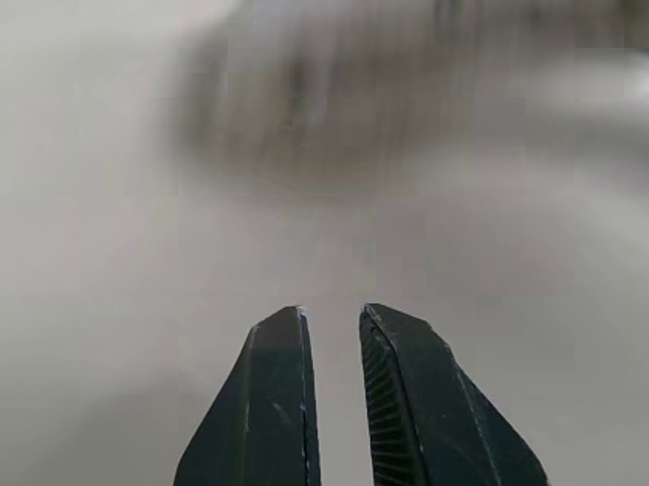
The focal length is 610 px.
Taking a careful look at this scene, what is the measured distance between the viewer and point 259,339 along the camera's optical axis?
0.270 ft

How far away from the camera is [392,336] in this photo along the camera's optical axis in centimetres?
8.1

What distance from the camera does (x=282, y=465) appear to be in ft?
0.202

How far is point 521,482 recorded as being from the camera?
6.3 centimetres

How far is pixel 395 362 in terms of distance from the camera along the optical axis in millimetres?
76

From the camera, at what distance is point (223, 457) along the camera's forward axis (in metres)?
0.063

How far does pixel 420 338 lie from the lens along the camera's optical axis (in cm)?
8.1

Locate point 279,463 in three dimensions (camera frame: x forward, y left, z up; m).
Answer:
(0.062, 0.005, -0.023)

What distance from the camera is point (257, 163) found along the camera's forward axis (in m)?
0.219

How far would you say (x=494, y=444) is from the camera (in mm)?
66
